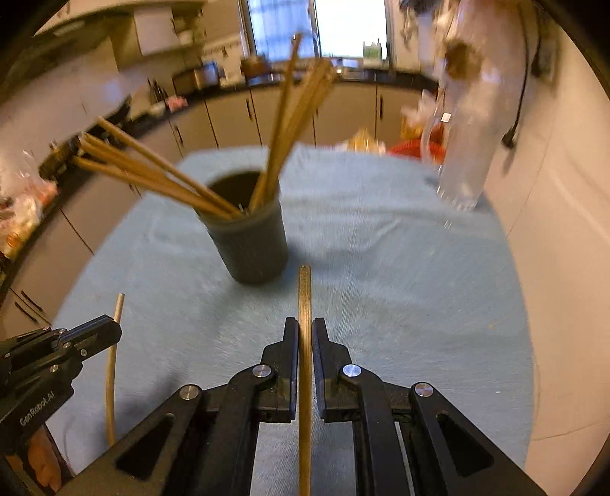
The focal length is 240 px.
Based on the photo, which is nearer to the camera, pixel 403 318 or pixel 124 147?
pixel 403 318

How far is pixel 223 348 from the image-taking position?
0.212 meters

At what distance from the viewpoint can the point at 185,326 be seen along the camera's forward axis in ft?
0.752

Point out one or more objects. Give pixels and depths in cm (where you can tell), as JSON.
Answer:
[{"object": "darker chopstick", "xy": [305, 305], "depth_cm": 12.6}, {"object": "clear glass vessel", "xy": [469, 153]}]

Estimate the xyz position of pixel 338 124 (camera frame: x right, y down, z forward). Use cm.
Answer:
(22.3, -80.8, 118.1)

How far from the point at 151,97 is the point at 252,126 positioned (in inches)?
36.09

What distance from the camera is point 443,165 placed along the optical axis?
30.7cm

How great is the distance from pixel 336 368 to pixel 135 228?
0.440m

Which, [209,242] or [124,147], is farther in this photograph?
[124,147]

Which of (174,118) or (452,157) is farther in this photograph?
(174,118)

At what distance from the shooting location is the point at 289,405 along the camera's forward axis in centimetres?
6.9

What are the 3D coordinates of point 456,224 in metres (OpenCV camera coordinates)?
(0.231, -0.057, 0.287)

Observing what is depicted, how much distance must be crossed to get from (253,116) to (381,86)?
794 millimetres

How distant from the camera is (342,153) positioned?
440 mm

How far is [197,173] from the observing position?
0.456 metres

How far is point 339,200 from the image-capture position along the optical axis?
1.108 feet

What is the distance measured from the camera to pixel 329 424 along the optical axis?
160mm

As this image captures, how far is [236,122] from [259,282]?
146.6cm
